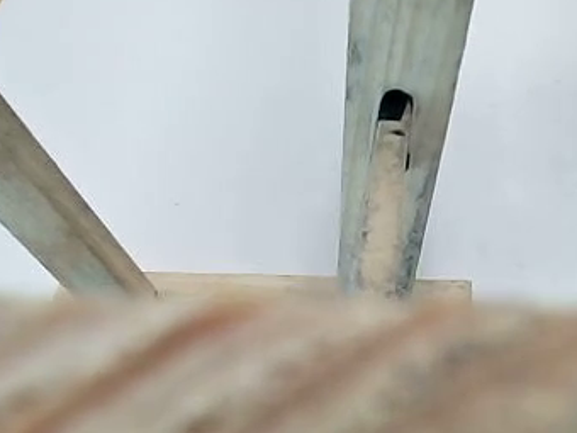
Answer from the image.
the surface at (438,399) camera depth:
1.9 in
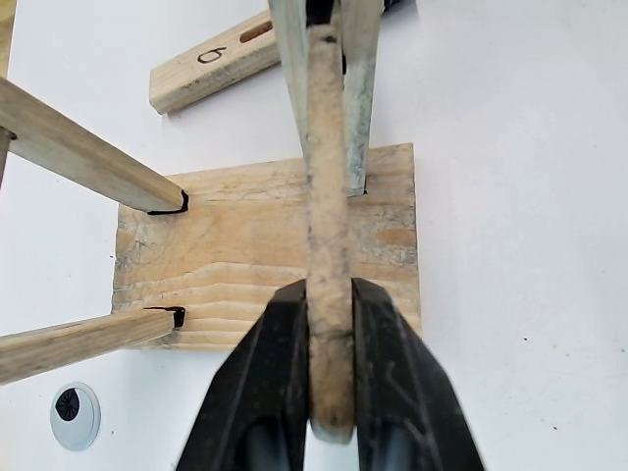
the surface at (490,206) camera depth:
7.5 in
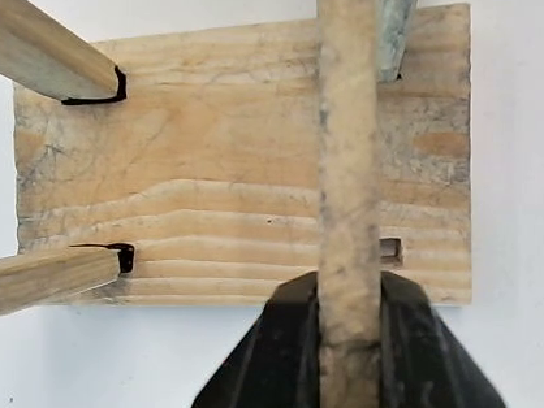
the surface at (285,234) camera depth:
6.2 in
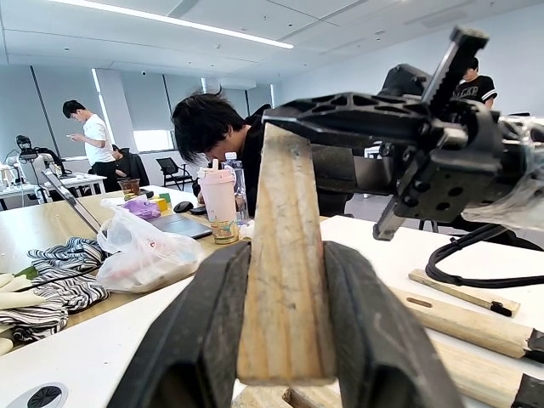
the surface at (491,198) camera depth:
6.4 in
